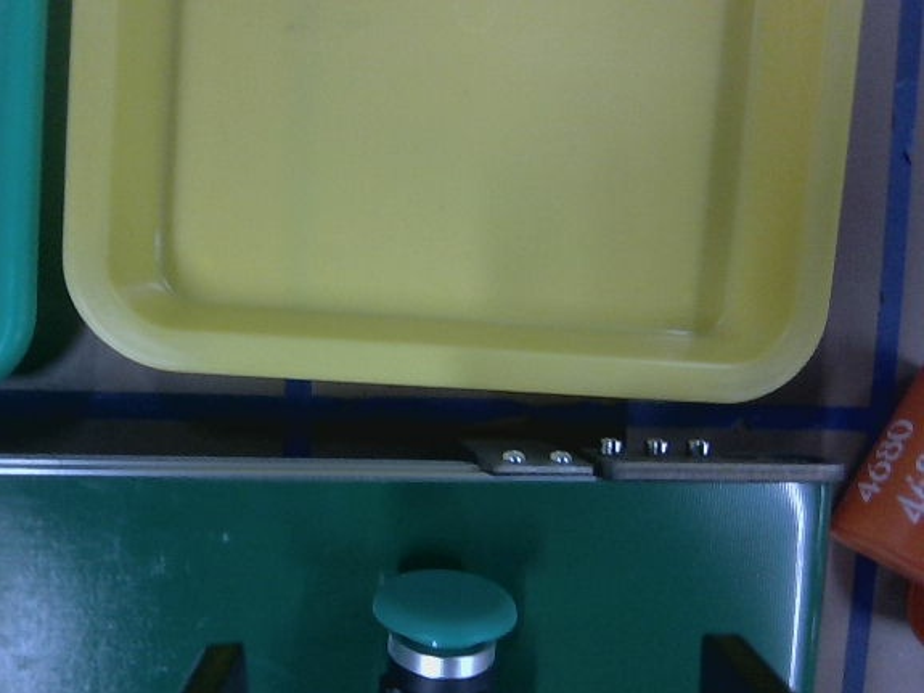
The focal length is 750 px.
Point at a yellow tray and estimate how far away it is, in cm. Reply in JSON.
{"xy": [558, 196], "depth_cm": 28.1}
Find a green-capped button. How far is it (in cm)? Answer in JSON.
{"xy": [436, 610], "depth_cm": 21.0}
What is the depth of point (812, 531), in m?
0.232
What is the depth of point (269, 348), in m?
0.248
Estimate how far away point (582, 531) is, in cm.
22.5
